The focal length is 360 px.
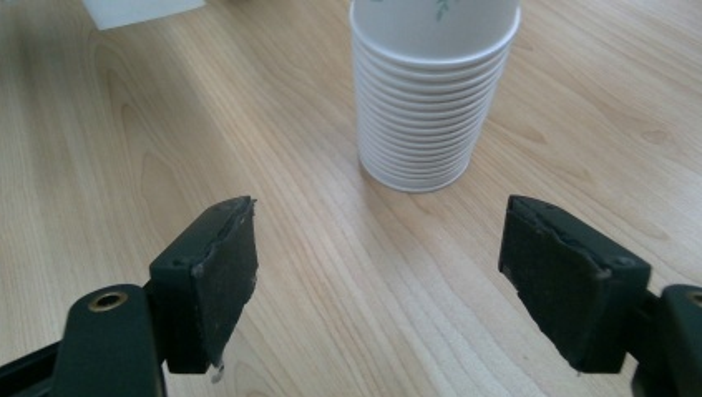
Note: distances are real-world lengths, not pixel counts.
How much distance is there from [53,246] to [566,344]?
266 millimetres

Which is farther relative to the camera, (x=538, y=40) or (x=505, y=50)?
(x=538, y=40)

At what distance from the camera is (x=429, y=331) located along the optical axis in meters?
0.179

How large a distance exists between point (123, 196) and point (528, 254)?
0.240 metres

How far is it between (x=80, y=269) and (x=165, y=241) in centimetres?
5.0

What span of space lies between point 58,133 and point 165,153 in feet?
0.299

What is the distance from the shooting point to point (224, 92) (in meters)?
0.275

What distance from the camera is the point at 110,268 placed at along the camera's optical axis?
207 mm

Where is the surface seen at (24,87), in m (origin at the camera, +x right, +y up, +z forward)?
(-0.267, 0.091, 0.292)

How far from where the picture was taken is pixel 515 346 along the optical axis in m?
0.173

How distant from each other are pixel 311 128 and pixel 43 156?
0.191 metres

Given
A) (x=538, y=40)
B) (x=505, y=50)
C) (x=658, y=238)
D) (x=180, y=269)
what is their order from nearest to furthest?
(x=180, y=269) < (x=505, y=50) < (x=658, y=238) < (x=538, y=40)

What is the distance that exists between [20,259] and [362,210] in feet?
0.677

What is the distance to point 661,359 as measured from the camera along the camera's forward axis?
61 millimetres

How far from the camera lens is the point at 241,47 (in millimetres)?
302

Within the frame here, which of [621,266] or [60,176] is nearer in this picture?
[621,266]

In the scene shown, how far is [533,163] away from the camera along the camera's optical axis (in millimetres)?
226

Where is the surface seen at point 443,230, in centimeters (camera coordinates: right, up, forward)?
(5.3, -1.8, 20.6)

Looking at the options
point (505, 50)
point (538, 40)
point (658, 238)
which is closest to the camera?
point (505, 50)

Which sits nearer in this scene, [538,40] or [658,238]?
[658,238]

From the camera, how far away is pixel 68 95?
284mm

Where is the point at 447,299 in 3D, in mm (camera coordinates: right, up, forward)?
(50, -52, 186)

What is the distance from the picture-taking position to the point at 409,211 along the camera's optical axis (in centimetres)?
21.4
